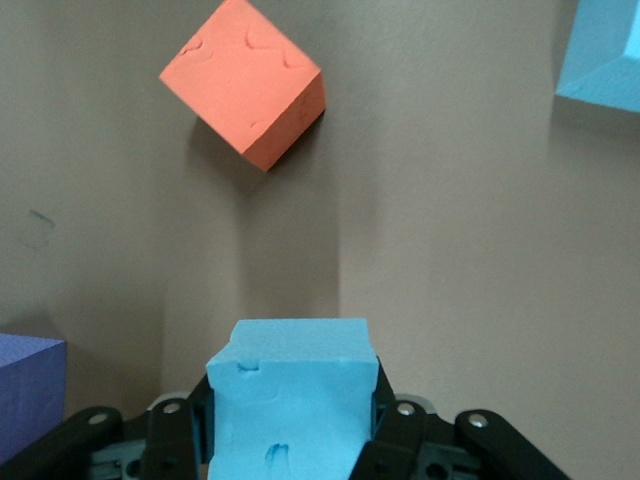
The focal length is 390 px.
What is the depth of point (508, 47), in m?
0.249
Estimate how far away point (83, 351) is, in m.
0.270
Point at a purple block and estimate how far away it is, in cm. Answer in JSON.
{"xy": [32, 362], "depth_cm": 24.1}
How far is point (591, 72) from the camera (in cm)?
21.4
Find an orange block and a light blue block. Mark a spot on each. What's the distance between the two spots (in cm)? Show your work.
Orange block: pixel (238, 74), depth: about 19.7 cm
Light blue block: pixel (292, 382), depth: about 12.8 cm
Offset across the image: about 13.7 cm
Depth offset = 19.7 - 12.8 = 6.9 cm
Straight-line distance = sqrt(offset across the image^2 + depth offset^2) = sqrt(13.7^2 + 6.9^2) = 15.3 cm
